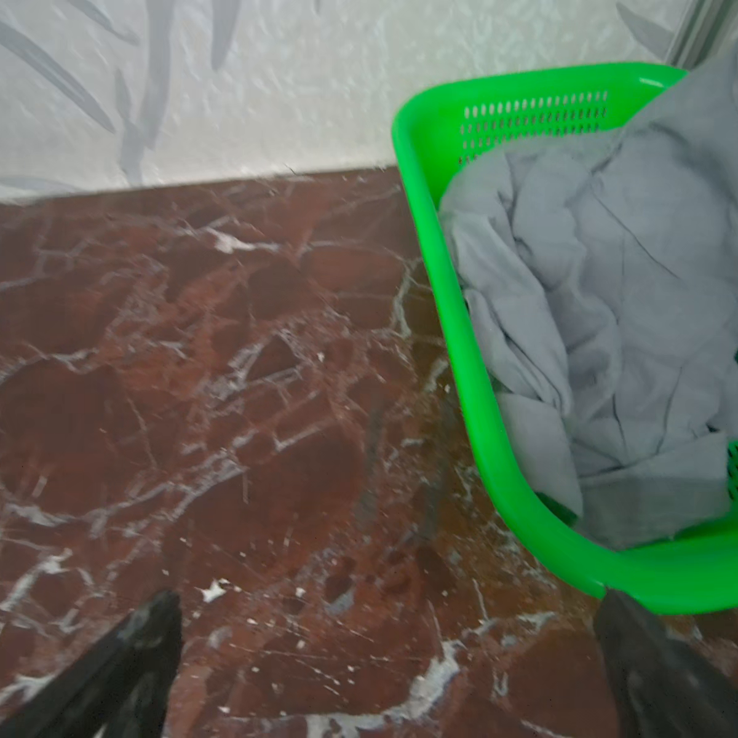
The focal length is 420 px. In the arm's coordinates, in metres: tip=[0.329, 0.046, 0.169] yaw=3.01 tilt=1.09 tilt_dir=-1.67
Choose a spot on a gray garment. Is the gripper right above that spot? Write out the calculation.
Gray garment: at (684, 234)
Going straight down, the gripper lands at: (399, 655)
Gap right in the picture ≈ 0.221 m
Gap up in the picture ≈ 0.241 m
Picture right, in the arm's axes = (cos(yaw), sin(yaw)) = (cos(3.01), sin(3.01)) = (-0.991, 0.131)
Picture up, in the arm's axes = (-sin(yaw), cos(yaw)) = (-0.131, -0.991)
Move = gap right · picture right + gap up · picture up = 0.221 · (-0.991, 0.131) + 0.241 · (-0.131, -0.991) = (-0.251, -0.210) m
New position = tip + move = (0.329, 0.046) + (-0.251, -0.210) = (0.078, -0.164) m
Length of the move = √((-0.251)² + (-0.210)²) = 0.327 m
Lined up (within 0.02 m)? 0.327 ≥ 0.02, so no
